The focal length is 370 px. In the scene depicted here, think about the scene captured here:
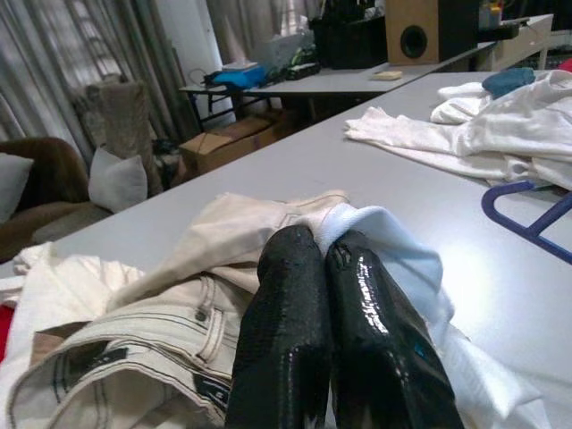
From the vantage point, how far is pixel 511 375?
0.602 ft

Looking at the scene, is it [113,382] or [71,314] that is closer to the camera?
[113,382]

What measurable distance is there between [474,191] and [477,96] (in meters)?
0.38

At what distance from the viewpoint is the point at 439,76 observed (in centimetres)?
107.4

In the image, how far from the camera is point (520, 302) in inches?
12.50

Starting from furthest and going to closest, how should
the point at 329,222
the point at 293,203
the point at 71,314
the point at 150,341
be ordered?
the point at 293,203 → the point at 71,314 → the point at 150,341 → the point at 329,222

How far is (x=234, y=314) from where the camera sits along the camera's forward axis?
0.922ft

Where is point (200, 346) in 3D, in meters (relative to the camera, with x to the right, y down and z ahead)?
(-0.060, 0.089, 0.244)

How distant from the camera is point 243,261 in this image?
0.29 m

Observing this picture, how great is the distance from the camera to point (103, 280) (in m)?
0.43

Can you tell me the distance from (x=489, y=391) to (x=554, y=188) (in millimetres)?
386

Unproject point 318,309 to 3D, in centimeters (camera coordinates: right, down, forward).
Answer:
(0.5, 1.6, 6.3)

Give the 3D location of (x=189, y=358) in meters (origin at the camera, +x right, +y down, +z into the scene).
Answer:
(-0.065, 0.093, 0.232)

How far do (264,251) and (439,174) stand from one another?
1.722 feet

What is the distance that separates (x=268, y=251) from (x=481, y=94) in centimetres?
83.4

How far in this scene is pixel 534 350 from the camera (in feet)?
0.91

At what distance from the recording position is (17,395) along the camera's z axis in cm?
21.5

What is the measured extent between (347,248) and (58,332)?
304 mm

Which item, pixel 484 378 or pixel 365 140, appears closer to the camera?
pixel 484 378

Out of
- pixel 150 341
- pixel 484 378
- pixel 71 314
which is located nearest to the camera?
pixel 484 378

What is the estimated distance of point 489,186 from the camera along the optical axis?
1.609 ft

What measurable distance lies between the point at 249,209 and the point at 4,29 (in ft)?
6.29

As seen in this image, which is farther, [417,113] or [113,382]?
[417,113]
